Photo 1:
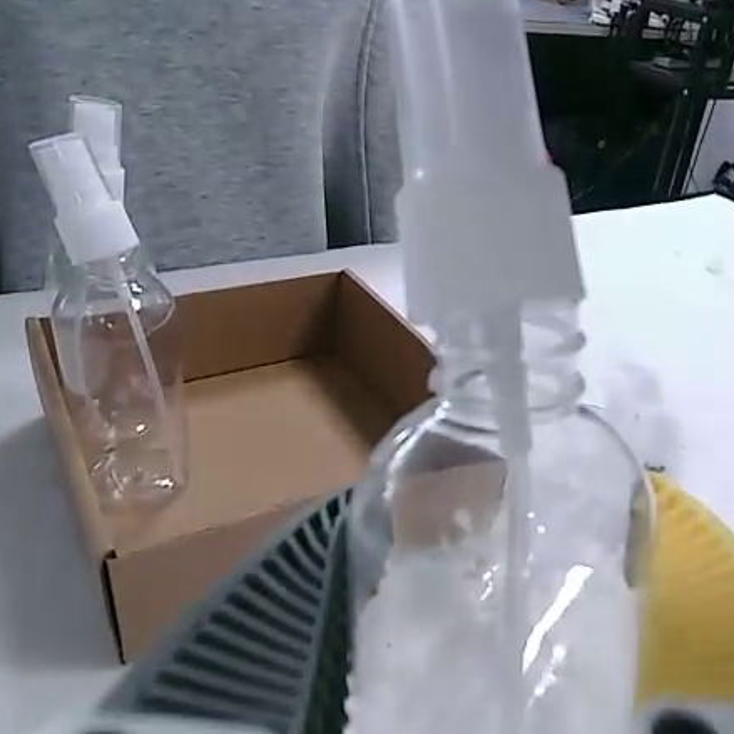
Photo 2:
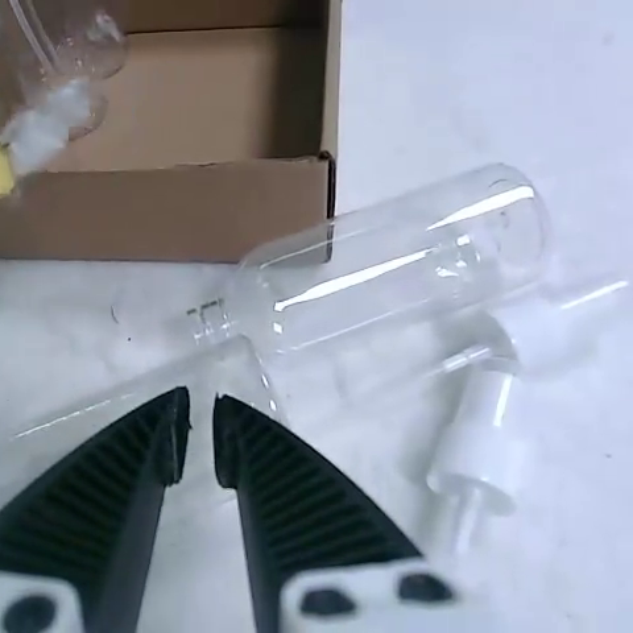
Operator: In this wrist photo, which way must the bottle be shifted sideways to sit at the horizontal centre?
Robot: left
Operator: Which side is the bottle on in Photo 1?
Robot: left
